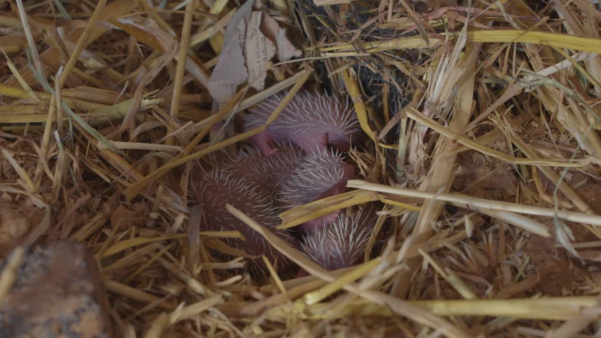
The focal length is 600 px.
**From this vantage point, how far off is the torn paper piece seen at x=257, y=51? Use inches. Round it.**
14 in

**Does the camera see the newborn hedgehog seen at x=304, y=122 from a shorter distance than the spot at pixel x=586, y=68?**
nope

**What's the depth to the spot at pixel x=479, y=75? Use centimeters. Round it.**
32 cm

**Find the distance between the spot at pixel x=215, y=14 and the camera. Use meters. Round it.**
0.36 m

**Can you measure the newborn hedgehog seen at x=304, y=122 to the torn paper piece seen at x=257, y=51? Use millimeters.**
52 mm

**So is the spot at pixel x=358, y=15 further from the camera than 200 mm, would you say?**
yep

